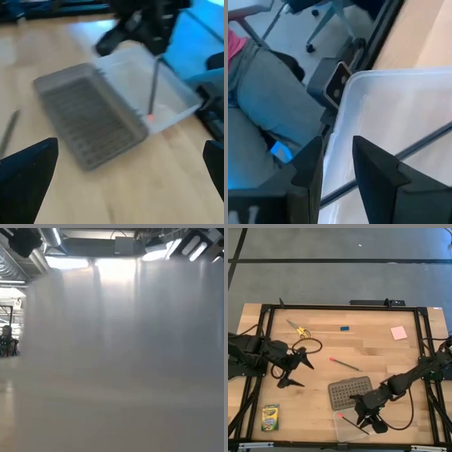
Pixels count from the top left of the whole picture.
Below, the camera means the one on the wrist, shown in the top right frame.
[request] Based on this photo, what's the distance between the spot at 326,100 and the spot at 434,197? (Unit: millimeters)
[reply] 181 mm
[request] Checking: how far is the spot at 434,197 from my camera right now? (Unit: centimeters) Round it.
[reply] 5 cm
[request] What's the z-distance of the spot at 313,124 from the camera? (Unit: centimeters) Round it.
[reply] 56 cm
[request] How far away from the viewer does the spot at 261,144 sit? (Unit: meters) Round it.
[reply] 0.59 m
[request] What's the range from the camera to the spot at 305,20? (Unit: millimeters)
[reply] 1761 mm
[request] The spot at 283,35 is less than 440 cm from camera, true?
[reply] yes
